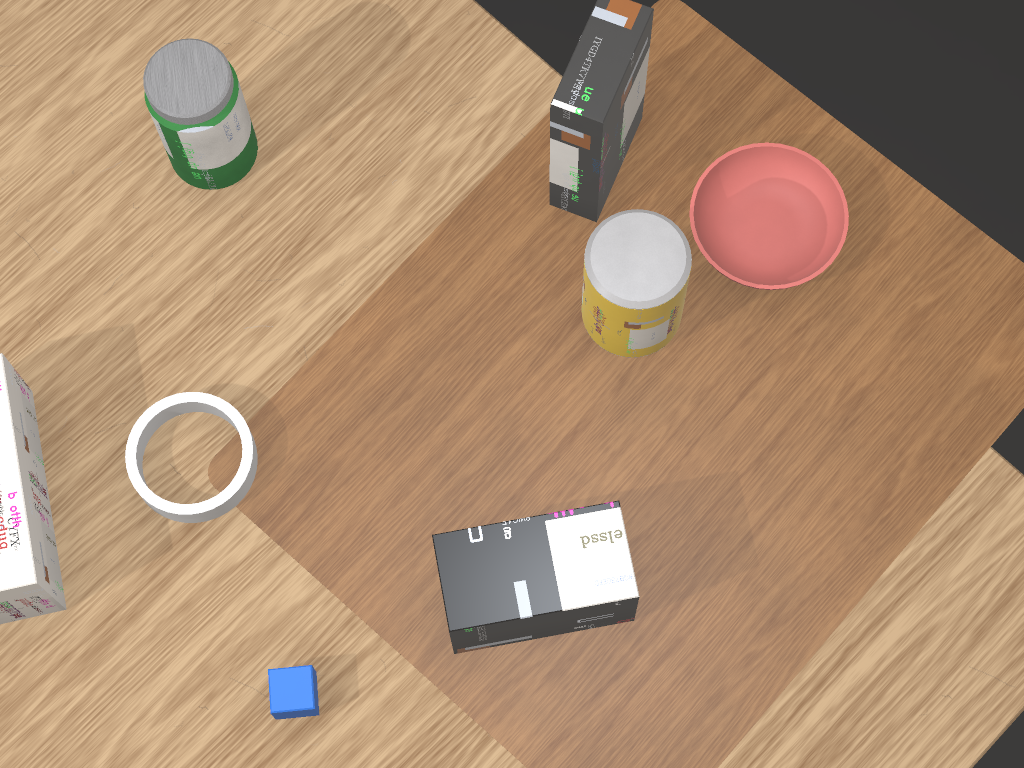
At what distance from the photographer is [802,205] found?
1.481 metres

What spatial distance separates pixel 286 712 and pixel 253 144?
0.428 metres

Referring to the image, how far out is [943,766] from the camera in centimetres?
135.5

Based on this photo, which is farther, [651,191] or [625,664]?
[651,191]

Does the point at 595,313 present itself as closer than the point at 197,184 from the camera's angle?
Yes

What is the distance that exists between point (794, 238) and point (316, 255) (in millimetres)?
358

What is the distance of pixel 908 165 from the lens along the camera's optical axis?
2214mm

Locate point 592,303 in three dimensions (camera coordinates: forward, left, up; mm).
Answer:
(1387, -57, 57)

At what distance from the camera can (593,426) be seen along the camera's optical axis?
1435mm

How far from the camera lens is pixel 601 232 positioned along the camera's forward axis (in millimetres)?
1363

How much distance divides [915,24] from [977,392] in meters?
0.939

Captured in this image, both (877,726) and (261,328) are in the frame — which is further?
(261,328)

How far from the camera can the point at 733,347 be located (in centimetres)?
145.2

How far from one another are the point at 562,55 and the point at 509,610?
1.090m

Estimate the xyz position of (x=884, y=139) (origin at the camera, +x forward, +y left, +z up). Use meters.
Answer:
(2.224, -0.420, 0.276)

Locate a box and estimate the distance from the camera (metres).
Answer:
[598, 106], 1.326 metres

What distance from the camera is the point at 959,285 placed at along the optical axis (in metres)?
1.465

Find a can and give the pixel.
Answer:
(635, 282)

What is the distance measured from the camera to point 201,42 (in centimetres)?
139.7
